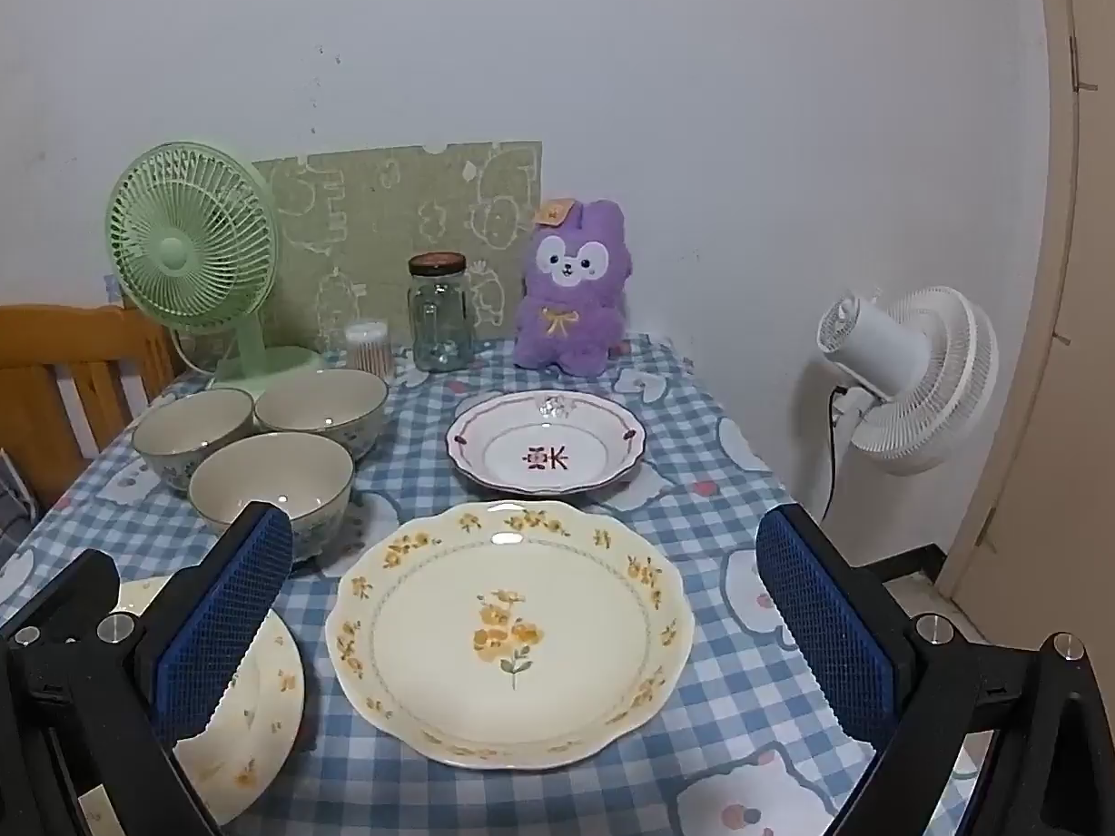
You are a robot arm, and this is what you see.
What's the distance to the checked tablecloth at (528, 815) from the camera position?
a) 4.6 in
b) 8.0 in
b)
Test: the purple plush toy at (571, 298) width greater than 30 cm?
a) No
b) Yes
a)
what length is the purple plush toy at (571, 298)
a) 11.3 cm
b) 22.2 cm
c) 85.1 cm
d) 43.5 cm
b)
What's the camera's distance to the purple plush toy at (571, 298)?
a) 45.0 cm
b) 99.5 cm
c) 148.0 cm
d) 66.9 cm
d)
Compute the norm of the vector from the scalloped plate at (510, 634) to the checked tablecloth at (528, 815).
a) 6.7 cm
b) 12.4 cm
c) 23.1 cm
b)
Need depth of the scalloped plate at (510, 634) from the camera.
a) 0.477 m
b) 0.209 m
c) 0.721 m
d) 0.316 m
d)
